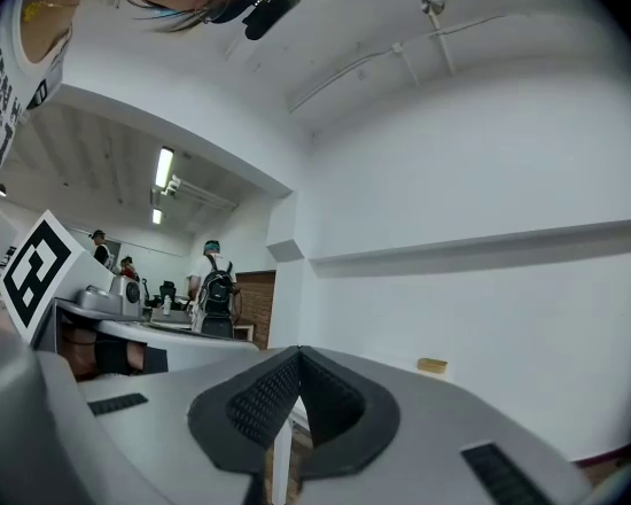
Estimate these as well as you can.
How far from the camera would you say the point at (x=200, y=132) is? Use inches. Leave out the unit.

39.7

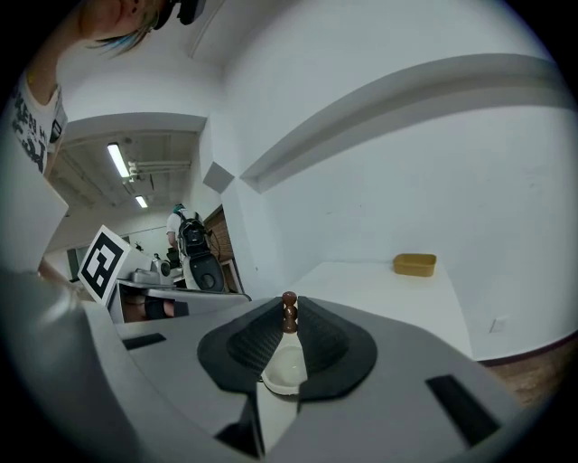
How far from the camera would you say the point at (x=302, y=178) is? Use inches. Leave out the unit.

32.0

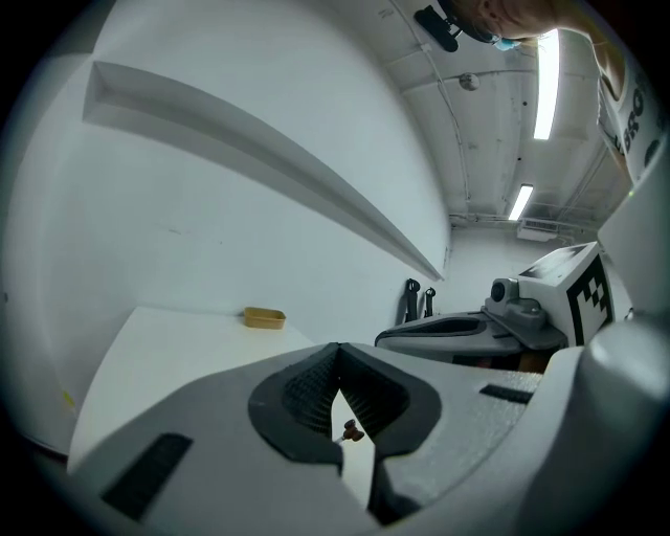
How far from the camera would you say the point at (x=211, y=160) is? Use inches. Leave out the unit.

17.4

